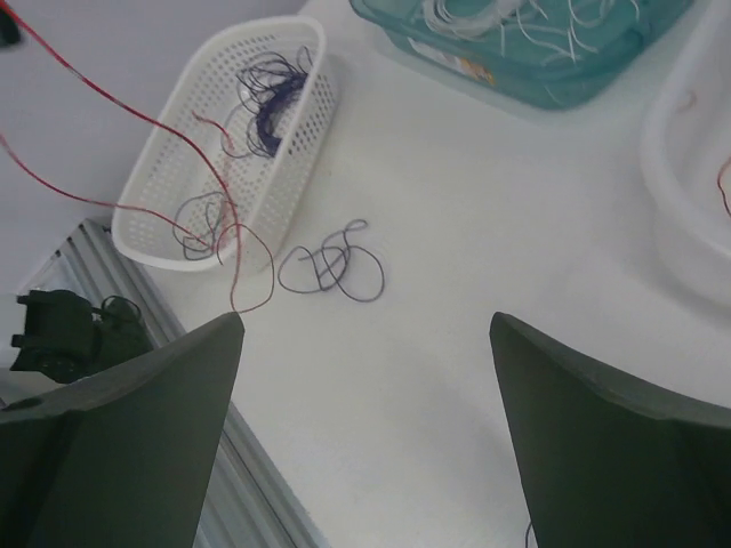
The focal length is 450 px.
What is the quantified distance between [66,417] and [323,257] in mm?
450

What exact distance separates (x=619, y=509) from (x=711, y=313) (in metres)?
0.355

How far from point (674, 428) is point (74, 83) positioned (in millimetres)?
794

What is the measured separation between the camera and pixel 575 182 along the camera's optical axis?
43.2 centimetres

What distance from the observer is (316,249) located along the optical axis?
0.528 meters

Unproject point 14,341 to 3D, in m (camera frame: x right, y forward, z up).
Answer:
(-0.342, 0.428, -0.060)

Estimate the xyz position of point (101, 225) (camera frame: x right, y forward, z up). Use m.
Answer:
(-0.459, 0.764, 0.094)

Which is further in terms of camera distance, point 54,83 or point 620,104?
point 54,83

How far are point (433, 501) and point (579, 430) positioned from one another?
33.0cm

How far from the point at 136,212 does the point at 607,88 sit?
58.1cm

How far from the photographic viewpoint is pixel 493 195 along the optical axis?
0.461 metres

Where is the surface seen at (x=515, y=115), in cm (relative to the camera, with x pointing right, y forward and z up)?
(16.3, 48.7, 18.0)

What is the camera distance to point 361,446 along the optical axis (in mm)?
420

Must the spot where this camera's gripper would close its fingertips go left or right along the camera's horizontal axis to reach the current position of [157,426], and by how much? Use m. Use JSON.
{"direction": "left", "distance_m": 0.043}

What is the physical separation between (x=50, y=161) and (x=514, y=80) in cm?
66.8

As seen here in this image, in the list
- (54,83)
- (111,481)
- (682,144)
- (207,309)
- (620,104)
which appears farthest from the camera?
(54,83)

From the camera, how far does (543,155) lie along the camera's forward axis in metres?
0.456

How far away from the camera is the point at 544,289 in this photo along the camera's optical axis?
1.331 feet

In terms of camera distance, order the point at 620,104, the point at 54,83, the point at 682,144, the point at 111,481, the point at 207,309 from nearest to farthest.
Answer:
the point at 111,481
the point at 682,144
the point at 620,104
the point at 207,309
the point at 54,83

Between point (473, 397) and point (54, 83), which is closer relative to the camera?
point (473, 397)

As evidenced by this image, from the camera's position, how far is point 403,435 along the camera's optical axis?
0.409 m

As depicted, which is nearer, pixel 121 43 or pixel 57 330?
pixel 57 330

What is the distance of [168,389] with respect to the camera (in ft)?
0.321

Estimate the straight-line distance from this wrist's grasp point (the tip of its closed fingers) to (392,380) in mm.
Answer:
294

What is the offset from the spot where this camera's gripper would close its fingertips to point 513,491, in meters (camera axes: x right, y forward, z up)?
(0.120, 0.207, -0.153)

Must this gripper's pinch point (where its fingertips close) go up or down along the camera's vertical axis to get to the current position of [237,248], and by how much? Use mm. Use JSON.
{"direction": "up", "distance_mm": 51}

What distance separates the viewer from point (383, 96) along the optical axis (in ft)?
1.895
